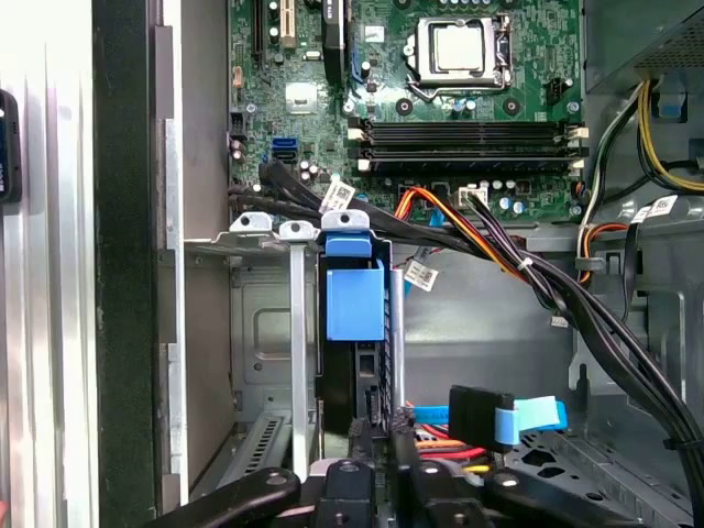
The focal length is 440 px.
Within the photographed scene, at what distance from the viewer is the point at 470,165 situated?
0.909 feet

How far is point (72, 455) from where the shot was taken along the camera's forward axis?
12.28 inches

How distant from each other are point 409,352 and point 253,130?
0.19 metres

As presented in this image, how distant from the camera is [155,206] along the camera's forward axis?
0.14 m

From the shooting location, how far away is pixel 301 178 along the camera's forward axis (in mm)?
289

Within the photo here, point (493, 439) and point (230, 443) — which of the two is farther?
point (230, 443)

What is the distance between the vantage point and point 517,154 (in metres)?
0.29

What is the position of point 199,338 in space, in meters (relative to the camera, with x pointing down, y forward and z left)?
(0.037, 0.231, 0.081)

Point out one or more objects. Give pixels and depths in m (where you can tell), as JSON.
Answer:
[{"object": "flat blue data cable", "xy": [532, 417]}, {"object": "disk", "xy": [354, 303], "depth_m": 0.157}]

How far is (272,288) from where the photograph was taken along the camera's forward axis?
310mm

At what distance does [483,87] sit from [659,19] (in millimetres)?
101

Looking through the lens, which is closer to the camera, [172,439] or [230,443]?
[172,439]

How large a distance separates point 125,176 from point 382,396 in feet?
0.39

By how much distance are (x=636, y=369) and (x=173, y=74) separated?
226 mm

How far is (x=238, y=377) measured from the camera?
307mm

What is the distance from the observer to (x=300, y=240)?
157 mm

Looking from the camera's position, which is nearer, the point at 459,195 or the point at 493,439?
the point at 493,439

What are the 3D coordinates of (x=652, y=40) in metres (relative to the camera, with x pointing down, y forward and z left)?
(-0.129, 0.244, -0.170)
